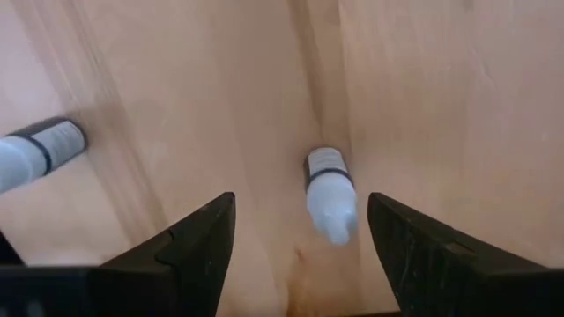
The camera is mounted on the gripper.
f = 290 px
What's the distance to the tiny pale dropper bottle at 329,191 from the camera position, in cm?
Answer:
That's 9.6cm.
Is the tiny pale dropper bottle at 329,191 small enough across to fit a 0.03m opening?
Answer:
yes
